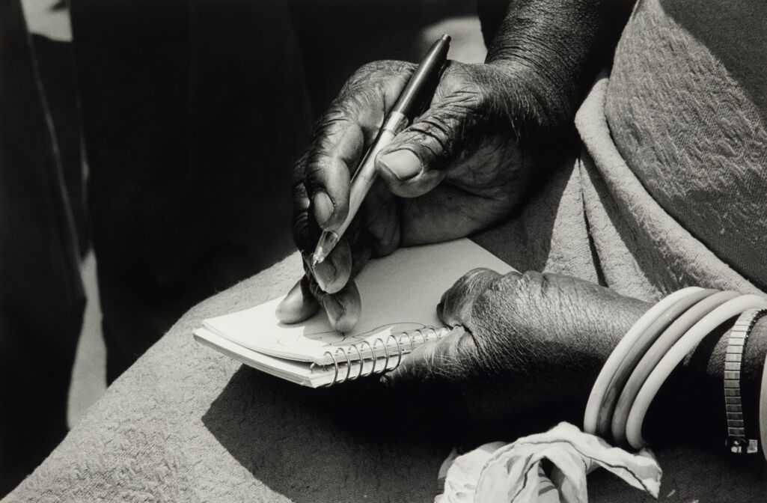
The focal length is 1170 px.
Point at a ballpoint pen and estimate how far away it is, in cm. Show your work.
Location: (385, 138)
Endpoints: (313, 264), (445, 34)
Apparent span = √((445 − 313)² + (264 − 34)²) = 265 px
Real span ≈ 13.5 cm
Depth = focal length × real span / apparent span = 1170 × 13.5 / 265 = 59.6 cm
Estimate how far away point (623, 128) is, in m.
0.599
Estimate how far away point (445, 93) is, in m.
0.620
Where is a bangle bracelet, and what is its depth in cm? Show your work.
Location: (656, 356)
Endpoints: (612, 429), (717, 292)
Apparent span = √((717 − 612)² + (429 − 292)²) = 173 px
Real span ≈ 7.1 cm
Depth = focal length × real span / apparent span = 1170 × 7.1 / 173 = 48.0 cm
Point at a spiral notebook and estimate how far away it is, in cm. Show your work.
Location: (376, 328)
Endpoints: (221, 352), (507, 264)
Apparent span = √((507 − 221)² + (352 − 264)²) = 299 px
Real span ≈ 14.5 cm
Depth = focal length × real span / apparent span = 1170 × 14.5 / 299 = 56.7 cm
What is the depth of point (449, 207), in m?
0.636
